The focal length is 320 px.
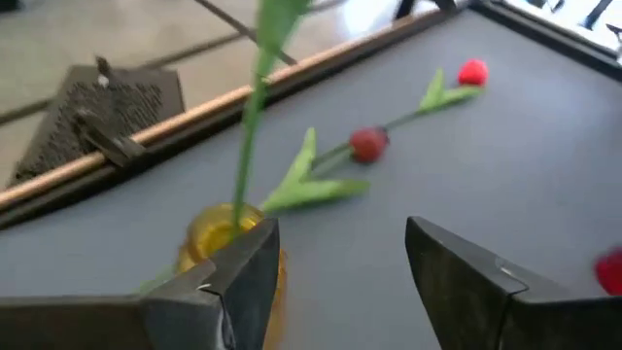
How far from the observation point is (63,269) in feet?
0.715

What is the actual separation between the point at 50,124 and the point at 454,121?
29.93 inches

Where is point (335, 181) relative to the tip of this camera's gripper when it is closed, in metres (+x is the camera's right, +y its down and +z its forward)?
(0.010, -0.016, 0.178)

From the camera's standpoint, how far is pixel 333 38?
84.34 inches

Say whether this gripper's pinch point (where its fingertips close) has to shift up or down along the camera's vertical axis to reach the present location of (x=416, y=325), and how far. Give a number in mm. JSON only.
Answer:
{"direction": "down", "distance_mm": 92}

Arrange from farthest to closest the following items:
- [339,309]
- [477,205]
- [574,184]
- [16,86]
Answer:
1. [16,86]
2. [574,184]
3. [477,205]
4. [339,309]

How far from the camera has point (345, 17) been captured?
7.769 feet

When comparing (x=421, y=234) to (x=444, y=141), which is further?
(x=444, y=141)

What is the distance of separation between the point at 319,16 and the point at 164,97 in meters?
1.918

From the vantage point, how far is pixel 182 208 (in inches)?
10.41

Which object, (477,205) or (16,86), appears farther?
(16,86)

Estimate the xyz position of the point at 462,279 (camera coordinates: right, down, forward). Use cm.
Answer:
(3.4, 2.3, 7.2)

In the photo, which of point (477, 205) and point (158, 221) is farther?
point (477, 205)

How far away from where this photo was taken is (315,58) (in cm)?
41.6

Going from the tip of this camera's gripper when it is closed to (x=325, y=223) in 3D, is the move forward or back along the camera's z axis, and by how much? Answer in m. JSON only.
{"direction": "forward", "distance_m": 0.169}

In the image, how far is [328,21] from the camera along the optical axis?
7.461 feet

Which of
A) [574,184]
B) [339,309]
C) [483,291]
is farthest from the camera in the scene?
[574,184]

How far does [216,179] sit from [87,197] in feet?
0.334

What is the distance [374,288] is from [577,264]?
20.5cm

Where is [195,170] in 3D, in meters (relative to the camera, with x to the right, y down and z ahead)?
(-0.109, -0.007, 0.291)

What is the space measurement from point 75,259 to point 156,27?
2042 mm

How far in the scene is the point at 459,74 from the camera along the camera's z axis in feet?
1.461

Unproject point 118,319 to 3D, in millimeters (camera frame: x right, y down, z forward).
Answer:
(-23, 16, 36)

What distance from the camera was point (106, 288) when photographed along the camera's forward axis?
21.6 cm

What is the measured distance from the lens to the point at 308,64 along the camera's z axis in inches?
15.96

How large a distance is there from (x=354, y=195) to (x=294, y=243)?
0.078 metres

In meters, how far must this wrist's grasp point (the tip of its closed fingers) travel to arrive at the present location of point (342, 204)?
0.185
